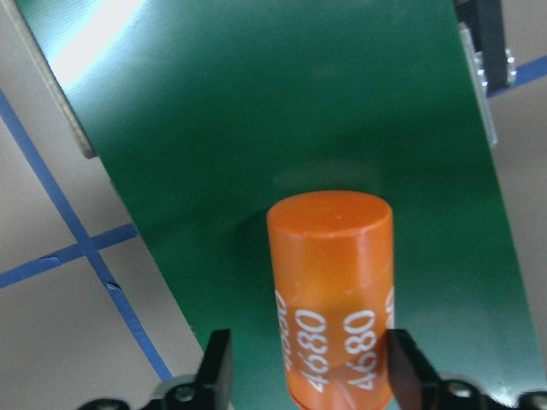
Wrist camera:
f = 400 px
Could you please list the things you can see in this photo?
I can see a cylindrical object with printed numbers, a green surface, dark gripper fingers, a pale floor with blue lines, and some metal and black hardware.
Find the real distance, not the image one, between the cylinder at [333, 282] and the spot at [128, 266]. (in cm) A rough figure will do.
Around 19cm.
What's the depth of the spot at [107, 284] in this frame, in cm? A rough figure will do.
Around 28cm.
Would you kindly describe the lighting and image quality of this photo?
The scene is well lit, with a bright glare at the upper left, and the image looks slightly soft.
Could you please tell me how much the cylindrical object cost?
Sorry, I can't tell its price.
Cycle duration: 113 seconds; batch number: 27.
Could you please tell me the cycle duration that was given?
The cycle duration given was 113 seconds.
